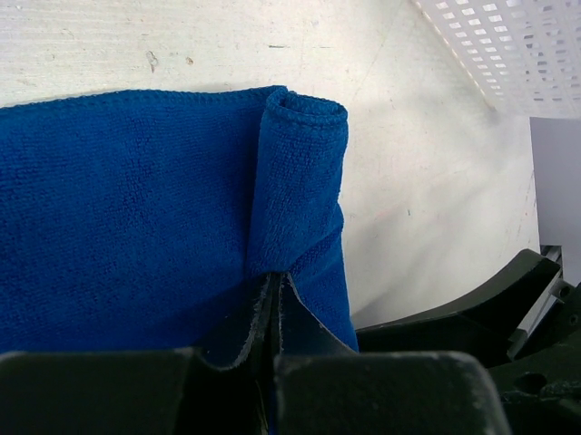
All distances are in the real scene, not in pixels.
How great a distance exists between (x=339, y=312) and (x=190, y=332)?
0.229 ft

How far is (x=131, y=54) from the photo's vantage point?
0.124m

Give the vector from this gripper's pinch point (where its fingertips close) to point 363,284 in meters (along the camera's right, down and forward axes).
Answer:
(0.049, 0.014, 0.067)

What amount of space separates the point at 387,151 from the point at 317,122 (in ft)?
0.414

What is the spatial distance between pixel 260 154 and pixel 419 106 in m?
0.177

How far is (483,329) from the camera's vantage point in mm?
173

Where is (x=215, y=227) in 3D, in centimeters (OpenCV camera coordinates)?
(-3.1, 0.3, 13.7)

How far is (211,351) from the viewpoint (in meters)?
0.073

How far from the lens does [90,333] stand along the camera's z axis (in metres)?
0.110

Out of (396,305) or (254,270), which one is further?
(396,305)

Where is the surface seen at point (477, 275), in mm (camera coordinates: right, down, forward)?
(169, 51, 330)

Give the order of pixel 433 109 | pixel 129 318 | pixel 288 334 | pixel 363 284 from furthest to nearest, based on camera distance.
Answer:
pixel 433 109, pixel 363 284, pixel 129 318, pixel 288 334

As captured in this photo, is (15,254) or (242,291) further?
(242,291)

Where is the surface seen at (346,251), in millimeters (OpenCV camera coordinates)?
(29, 18, 204)

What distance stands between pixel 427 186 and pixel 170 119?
200 mm

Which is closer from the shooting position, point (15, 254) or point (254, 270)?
point (15, 254)

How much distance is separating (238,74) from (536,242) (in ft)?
1.547

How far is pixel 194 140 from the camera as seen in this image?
13.1 cm

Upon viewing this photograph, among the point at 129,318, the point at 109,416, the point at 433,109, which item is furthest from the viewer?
the point at 433,109

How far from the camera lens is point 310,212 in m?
0.133

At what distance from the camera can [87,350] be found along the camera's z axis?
4.29 inches

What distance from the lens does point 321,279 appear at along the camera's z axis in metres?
0.159

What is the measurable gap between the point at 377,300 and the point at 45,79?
19.8 centimetres

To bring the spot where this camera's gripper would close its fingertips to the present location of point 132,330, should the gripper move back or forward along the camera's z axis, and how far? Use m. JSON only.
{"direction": "back", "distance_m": 0.030}

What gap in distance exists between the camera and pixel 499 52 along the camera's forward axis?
0.254 m

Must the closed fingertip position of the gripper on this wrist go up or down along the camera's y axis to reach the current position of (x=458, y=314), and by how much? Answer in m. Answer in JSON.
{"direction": "down", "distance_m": 0.022}

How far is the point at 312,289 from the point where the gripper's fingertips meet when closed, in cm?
1.8
